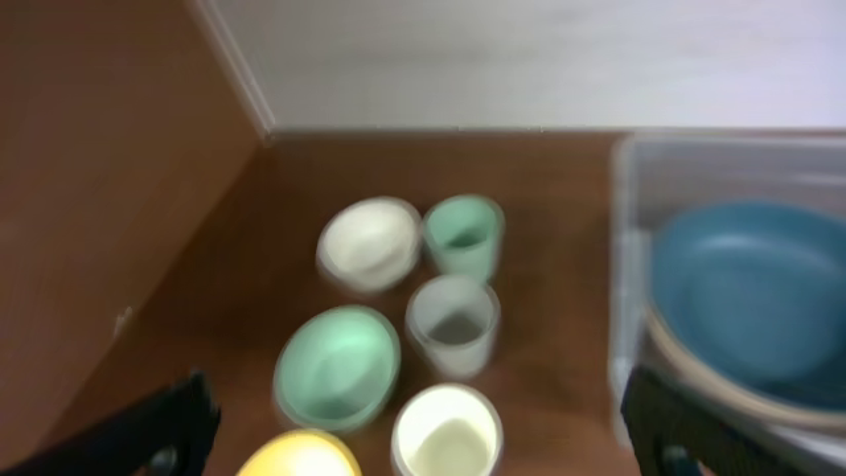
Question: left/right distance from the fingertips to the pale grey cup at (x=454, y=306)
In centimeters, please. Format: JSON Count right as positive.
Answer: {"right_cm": 2.9}

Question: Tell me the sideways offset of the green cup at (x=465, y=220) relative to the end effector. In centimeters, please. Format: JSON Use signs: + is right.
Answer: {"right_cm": 4.5}

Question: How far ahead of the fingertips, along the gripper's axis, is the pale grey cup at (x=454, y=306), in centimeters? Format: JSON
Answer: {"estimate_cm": 28.1}

